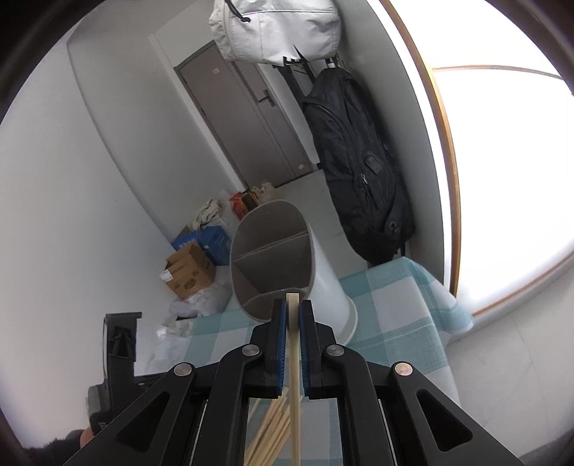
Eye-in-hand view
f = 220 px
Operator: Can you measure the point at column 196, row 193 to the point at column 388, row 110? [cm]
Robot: Approx. 180.6 centimeters.
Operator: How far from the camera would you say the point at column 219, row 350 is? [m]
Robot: Approx. 0.344 meters.
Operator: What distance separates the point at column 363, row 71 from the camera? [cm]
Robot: Approx. 28.6 centimeters.
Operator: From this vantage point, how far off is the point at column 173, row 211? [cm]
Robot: Approx. 145.4 centimeters.
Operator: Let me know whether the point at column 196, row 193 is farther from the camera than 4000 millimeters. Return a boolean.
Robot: False
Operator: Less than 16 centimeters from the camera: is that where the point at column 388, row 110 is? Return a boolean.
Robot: False
